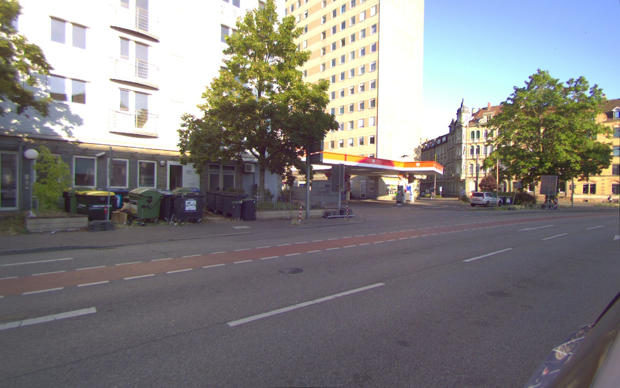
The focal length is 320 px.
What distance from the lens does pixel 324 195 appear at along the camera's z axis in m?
21.3

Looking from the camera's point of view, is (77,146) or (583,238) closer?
(583,238)

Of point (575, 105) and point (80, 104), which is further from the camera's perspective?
point (575, 105)

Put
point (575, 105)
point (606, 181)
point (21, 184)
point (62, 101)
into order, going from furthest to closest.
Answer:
1. point (606, 181)
2. point (575, 105)
3. point (62, 101)
4. point (21, 184)

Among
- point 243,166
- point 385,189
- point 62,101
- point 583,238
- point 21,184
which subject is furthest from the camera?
point 385,189

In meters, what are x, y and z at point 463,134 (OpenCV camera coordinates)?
(38.21, -12.98, 77.59)

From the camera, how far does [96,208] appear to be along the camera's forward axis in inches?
486

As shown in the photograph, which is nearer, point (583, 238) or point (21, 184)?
point (583, 238)

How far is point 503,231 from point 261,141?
11433mm

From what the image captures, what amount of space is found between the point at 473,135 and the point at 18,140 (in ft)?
271

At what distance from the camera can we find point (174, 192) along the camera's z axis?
13977 millimetres

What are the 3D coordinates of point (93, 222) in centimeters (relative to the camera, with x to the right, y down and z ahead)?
(-765, 112, 1153)

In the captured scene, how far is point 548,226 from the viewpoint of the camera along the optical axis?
14984 millimetres

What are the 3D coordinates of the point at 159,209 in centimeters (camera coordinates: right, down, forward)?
(-648, 83, 1421)

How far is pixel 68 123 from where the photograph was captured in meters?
16.3

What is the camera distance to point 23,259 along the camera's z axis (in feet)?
24.9

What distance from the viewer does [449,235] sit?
11523 millimetres

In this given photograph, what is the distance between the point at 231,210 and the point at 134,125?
7.77 meters

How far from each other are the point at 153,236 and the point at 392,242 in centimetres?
815

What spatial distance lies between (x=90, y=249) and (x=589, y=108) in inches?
1952

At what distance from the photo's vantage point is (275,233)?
12.5 meters

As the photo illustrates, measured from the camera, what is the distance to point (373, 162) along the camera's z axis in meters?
30.9

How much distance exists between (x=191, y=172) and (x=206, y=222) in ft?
23.3
